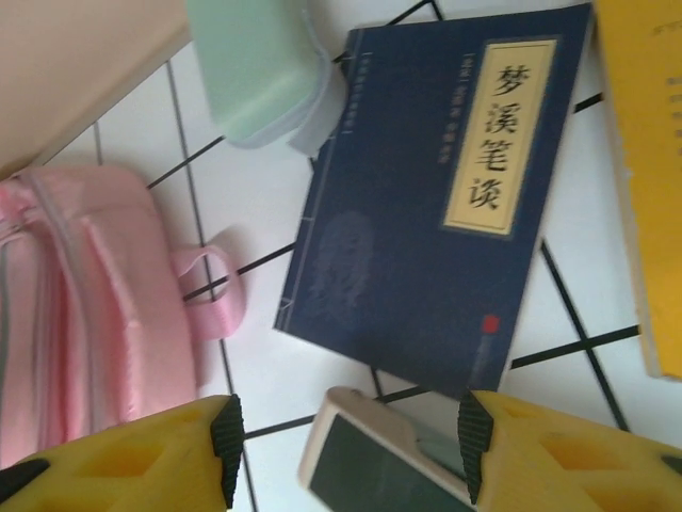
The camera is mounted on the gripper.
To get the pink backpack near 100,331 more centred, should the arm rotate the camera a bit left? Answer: yes
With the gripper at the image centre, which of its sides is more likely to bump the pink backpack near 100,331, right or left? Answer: left
